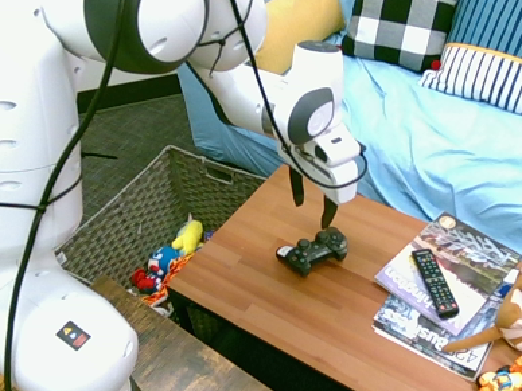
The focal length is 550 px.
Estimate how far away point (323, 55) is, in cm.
85.0
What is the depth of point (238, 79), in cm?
84.8
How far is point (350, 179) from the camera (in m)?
0.952
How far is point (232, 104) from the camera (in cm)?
85.4
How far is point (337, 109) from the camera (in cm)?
92.5
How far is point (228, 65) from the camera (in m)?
0.637
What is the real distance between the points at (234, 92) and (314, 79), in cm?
12.4
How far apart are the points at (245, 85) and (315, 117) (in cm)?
12.1
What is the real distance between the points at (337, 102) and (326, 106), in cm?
6.7
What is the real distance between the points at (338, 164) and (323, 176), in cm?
5.6
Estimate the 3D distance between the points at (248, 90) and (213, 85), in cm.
6.4
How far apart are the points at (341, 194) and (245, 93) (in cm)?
24.2
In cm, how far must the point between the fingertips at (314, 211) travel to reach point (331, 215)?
5.8
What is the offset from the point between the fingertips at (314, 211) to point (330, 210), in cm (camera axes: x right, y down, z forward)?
3.0, -0.2, -6.5
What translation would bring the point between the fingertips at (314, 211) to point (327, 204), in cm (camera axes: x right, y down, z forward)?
2.4, -1.2, -7.8
